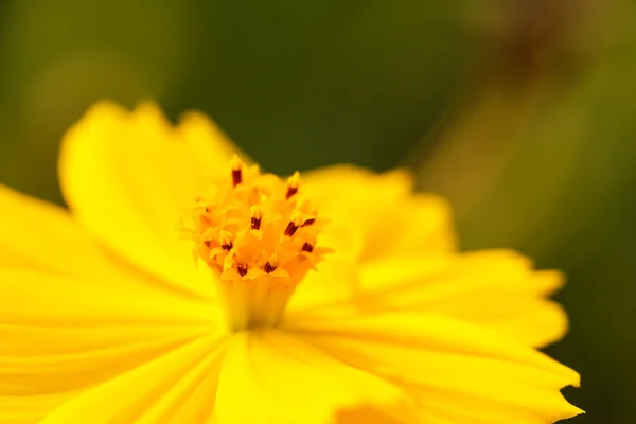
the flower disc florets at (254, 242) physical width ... 0.8 centimetres.
